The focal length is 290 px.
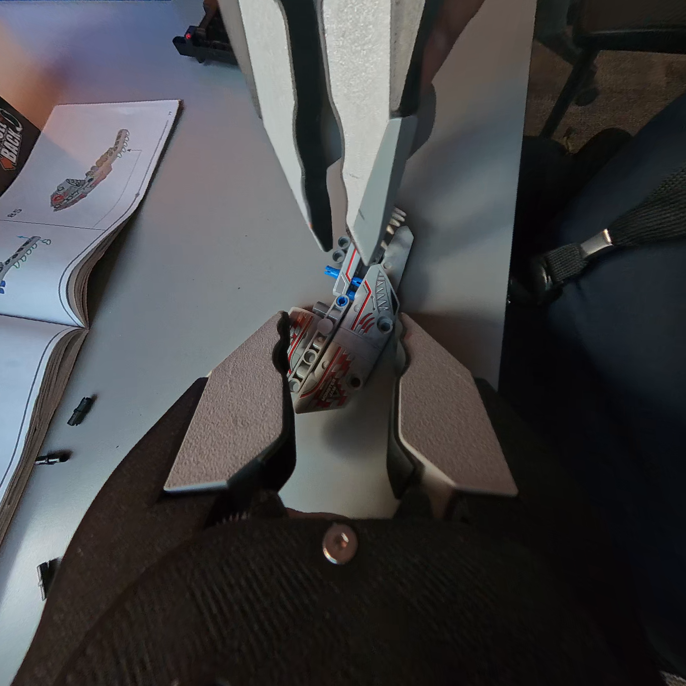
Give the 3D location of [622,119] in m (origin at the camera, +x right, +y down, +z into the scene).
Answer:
(0.886, -0.707, 0.911)

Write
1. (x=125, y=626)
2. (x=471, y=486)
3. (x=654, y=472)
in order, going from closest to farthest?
(x=125, y=626), (x=471, y=486), (x=654, y=472)

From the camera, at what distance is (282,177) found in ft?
0.63

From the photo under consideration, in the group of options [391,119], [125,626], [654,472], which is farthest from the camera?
[654,472]

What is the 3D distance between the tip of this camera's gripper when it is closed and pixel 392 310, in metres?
0.03

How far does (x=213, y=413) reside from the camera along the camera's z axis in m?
0.08

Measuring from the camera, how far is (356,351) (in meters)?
0.14

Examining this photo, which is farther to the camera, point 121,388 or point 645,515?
point 121,388

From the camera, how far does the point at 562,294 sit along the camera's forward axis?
0.15m

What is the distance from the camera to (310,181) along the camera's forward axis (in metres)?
0.14

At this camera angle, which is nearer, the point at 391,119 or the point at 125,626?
the point at 125,626

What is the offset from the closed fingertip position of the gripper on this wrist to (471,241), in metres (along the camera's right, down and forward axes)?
(0.071, -0.041, 0.007)

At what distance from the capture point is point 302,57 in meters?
0.11

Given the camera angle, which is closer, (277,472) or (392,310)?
(277,472)

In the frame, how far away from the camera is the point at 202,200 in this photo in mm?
198

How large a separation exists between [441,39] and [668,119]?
137 mm

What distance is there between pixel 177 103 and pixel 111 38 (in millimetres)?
134

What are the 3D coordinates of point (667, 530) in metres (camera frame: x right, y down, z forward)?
(0.127, 0.074, 0.113)

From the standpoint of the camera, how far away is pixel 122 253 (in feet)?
0.64

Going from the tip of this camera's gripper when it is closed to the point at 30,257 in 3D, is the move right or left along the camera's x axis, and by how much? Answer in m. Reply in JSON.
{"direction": "left", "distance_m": 0.196}

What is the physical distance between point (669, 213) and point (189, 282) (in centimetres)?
23.6

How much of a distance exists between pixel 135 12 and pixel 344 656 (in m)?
0.47

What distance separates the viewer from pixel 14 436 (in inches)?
6.33

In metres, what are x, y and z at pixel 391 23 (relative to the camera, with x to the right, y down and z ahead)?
(0.013, -0.089, 0.080)

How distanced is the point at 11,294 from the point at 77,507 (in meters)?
0.14

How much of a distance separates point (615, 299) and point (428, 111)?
121 mm

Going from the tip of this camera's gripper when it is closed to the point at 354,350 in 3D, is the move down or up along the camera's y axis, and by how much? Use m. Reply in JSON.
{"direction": "down", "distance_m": 0.019}
